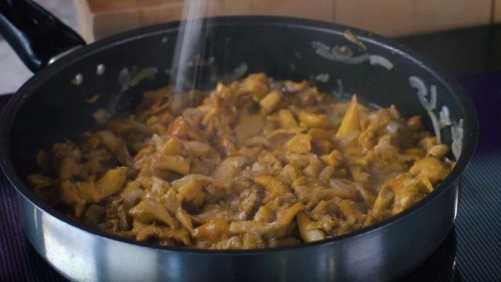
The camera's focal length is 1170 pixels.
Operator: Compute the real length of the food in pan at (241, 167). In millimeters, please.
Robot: About 245mm.
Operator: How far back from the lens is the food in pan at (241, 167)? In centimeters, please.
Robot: About 68.6cm.
